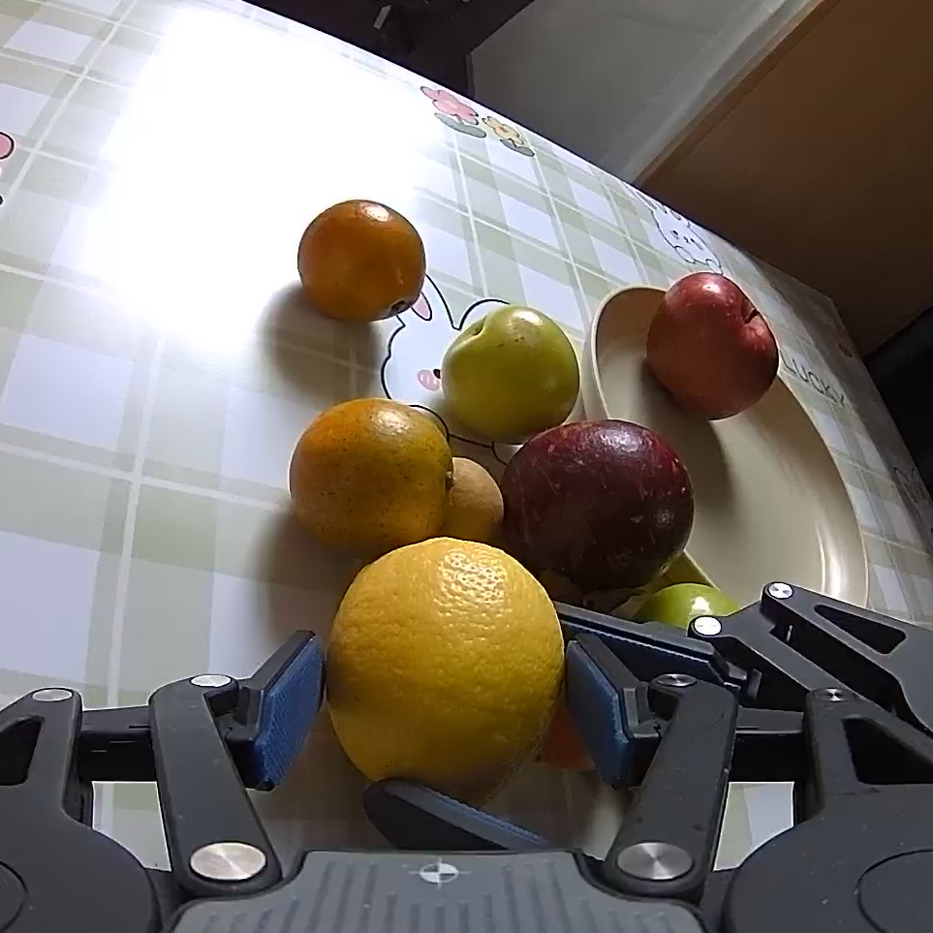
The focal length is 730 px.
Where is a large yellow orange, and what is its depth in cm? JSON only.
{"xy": [447, 666], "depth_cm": 13.1}
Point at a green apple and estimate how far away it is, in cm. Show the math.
Position in the image: (508, 372)
Endpoints: (443, 409), (571, 342)
Apparent size = √((571 - 443)² + (409 - 342)²) = 144 px
Real size ≈ 4.8 cm
Distance = focal length × real size / apparent size = 730 × 4.8 / 144 = 24.3 cm
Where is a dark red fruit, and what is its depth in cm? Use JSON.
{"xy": [598, 502], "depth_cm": 19.4}
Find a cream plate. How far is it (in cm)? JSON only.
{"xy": [795, 491], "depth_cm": 35.6}
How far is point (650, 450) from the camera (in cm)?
20.1
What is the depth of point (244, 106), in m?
0.286
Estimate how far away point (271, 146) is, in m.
0.278
